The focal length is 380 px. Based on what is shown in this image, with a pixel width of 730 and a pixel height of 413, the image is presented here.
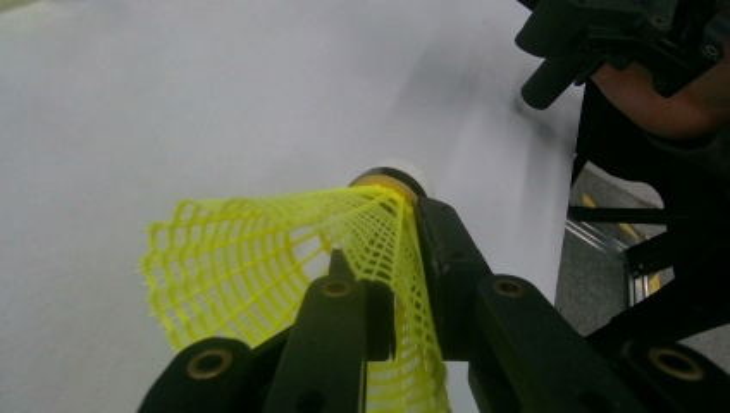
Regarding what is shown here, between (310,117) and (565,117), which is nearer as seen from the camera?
(310,117)

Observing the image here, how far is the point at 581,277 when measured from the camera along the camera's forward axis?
1200mm

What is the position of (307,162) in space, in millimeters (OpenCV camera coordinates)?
(-29, -22, 186)

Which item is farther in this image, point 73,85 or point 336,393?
point 73,85

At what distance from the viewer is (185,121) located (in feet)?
0.57

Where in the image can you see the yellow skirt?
(259, 265)

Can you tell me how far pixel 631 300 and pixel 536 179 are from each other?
1254 mm

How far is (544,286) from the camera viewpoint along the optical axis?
0.651 feet

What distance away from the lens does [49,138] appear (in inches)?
5.79

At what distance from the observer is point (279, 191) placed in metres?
0.17

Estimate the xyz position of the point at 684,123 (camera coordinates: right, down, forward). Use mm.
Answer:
(205, -54, 239)

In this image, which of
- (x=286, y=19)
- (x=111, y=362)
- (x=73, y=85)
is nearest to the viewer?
(x=111, y=362)

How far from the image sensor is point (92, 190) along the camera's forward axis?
0.468 feet

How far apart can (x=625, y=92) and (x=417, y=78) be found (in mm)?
135

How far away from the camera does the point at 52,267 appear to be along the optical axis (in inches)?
4.93

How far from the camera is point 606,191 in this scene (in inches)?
60.06

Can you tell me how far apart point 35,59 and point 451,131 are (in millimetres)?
214

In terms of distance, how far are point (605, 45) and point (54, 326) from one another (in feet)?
0.71
